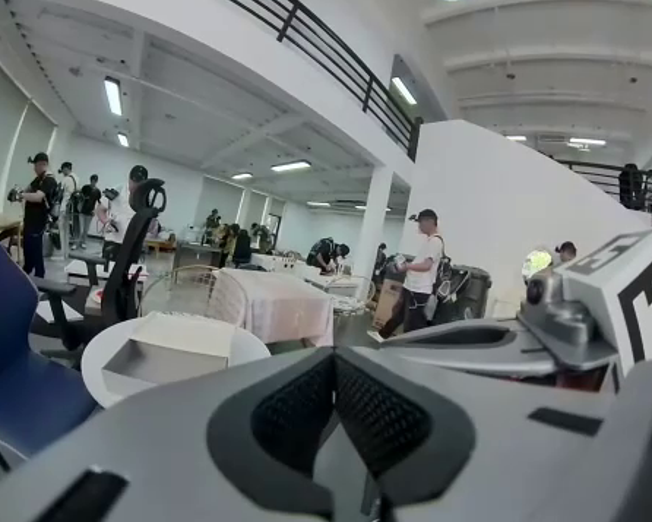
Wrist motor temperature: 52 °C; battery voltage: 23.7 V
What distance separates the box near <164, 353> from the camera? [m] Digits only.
0.43
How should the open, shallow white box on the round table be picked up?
Gently grip one thin side wall
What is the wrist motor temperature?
The wrist motor temperature is 52 °C.
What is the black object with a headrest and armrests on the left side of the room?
An office chair
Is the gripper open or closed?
The gripper looks closed, with its two fingers meeting in the middle.
